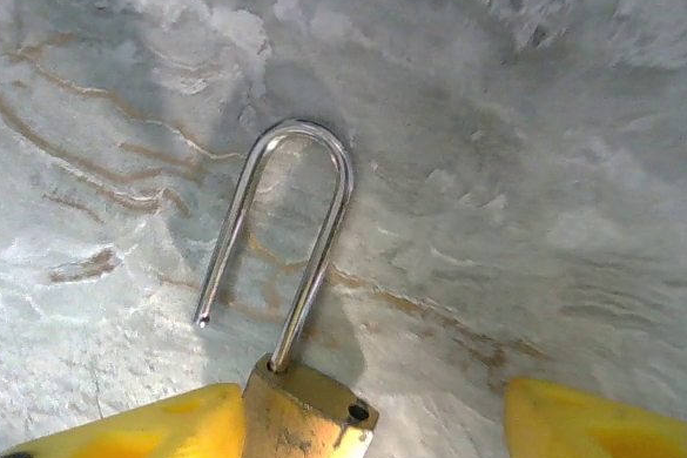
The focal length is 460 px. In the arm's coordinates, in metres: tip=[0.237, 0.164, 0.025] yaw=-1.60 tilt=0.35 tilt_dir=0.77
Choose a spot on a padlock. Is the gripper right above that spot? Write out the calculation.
Padlock: at (304, 429)
Where the gripper would land: (387, 375)
Offset right in the image ≈ -0.014 m
Offset up in the image ≈ -0.006 m
Image right, in the arm's axes = (cos(yaw), sin(yaw)) = (cos(-1.60), sin(-1.60)) = (-0.029, -1.000)
Image up, in the arm's axes = (-sin(yaw), cos(yaw)) = (1.000, -0.029)
Move = offset right × image right + offset up × image up = -0.014 × (-0.029, -1.000) + (-0.006) × (1.000, -0.029) = (-0.006, 0.014) m
Target = tip + move = (0.237, 0.164) + (-0.006, 0.014) = (0.231, 0.178) m
Distance to move = √((-0.006)² + 0.014²) = 0.015 m
Lined up (within 0.02 m)? 0.015 < 0.02, so yes
